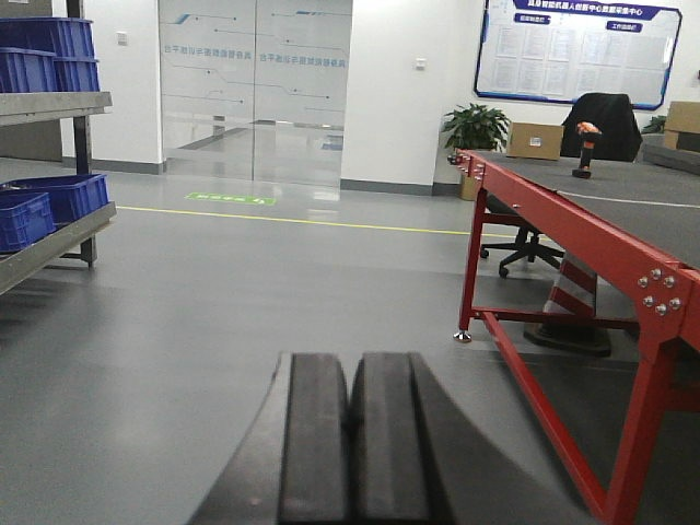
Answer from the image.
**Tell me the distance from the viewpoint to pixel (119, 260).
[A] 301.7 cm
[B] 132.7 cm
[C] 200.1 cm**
A

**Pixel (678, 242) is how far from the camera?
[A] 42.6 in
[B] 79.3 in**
A

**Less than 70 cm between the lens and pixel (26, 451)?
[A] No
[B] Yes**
A

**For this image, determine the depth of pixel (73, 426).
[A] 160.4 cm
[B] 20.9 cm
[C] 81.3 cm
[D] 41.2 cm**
A

